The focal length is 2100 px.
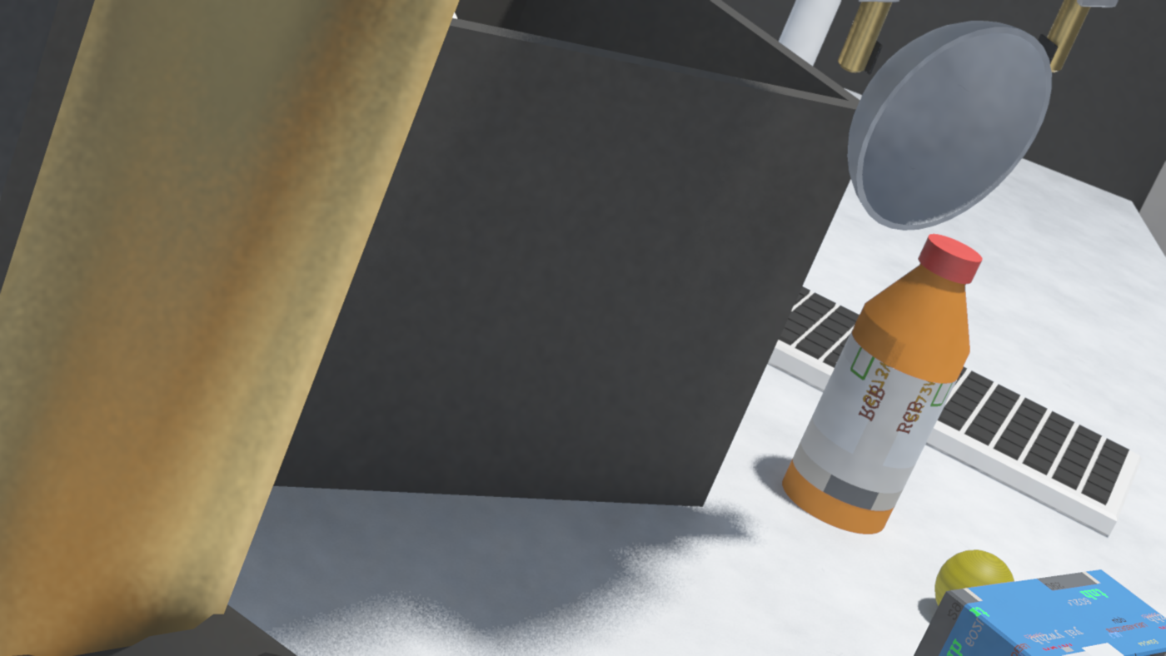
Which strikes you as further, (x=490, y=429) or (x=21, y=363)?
(x=490, y=429)

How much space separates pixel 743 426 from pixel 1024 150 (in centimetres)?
27.6

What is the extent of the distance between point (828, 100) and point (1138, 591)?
380 millimetres

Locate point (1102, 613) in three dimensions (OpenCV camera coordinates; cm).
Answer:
(15.8, 8.7, 63.8)

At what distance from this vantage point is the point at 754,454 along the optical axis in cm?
114.8

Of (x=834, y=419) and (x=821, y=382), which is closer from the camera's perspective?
(x=834, y=419)

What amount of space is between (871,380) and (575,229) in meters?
0.221

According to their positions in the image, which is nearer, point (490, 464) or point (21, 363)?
point (21, 363)

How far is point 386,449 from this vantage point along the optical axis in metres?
0.938

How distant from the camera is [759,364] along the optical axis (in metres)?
1.029

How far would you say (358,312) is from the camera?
2.925 feet

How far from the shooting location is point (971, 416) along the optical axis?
1.291 metres

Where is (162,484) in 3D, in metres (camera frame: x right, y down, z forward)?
(-0.100, 0.037, 0.500)

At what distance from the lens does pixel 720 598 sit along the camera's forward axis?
97.9 cm

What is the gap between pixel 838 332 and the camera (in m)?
1.331

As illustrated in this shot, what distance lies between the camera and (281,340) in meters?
0.498

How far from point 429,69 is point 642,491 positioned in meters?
0.561
